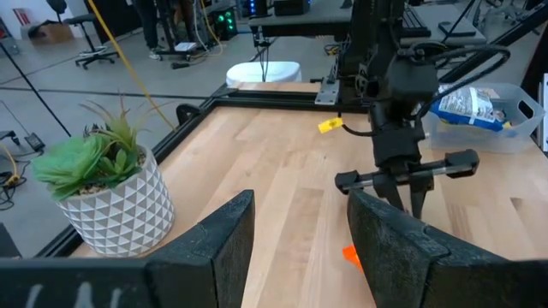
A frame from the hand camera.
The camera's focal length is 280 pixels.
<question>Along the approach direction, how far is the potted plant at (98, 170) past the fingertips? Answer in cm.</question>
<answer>22.0 cm.</answer>
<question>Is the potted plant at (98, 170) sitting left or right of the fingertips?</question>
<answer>Left.</answer>
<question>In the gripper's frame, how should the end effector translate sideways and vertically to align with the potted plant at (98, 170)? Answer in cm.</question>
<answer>23.3 cm left; 7.8 cm down.</answer>
